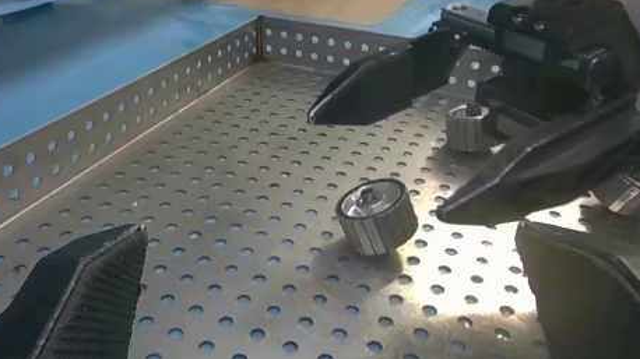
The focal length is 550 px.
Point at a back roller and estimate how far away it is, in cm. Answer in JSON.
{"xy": [376, 215], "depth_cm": 25.4}
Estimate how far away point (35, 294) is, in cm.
7.4
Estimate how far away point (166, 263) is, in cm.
26.9
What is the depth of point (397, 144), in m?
0.364
